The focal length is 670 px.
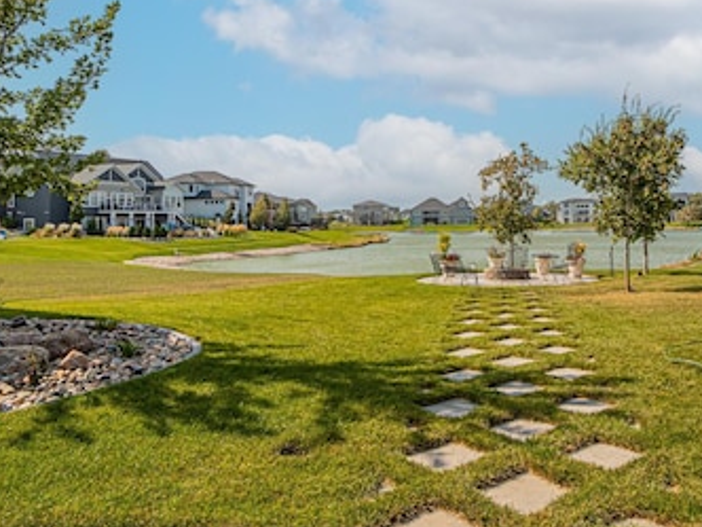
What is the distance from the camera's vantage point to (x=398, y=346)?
815 cm

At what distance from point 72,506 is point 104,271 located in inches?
1024

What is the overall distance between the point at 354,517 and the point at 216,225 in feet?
253

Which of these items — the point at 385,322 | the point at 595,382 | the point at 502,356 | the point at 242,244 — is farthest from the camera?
the point at 242,244

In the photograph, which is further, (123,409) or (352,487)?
(123,409)

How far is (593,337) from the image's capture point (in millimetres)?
8307

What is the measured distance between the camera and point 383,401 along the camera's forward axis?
5.53 meters

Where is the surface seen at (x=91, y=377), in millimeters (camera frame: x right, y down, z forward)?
(-2140, 951, 6371)

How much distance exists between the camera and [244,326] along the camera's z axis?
30.3ft

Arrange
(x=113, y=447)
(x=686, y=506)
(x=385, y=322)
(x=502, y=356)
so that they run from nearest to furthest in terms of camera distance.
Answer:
1. (x=686, y=506)
2. (x=113, y=447)
3. (x=502, y=356)
4. (x=385, y=322)

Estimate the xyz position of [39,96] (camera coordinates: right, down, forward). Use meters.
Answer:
(-3.26, -1.82, 7.81)

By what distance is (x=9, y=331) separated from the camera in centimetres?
801

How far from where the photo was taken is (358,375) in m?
6.50

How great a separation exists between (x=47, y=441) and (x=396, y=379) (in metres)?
2.75

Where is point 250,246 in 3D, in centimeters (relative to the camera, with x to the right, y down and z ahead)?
(-744, -145, 5490)

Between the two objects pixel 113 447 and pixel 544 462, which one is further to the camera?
pixel 113 447

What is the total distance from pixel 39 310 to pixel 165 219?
7732 centimetres

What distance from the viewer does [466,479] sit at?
12.4ft

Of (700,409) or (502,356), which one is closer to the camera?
(700,409)

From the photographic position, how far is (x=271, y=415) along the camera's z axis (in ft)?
17.1

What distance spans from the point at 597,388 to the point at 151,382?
12.6ft

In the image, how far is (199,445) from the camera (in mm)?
4674

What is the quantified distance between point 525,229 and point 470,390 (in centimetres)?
1681
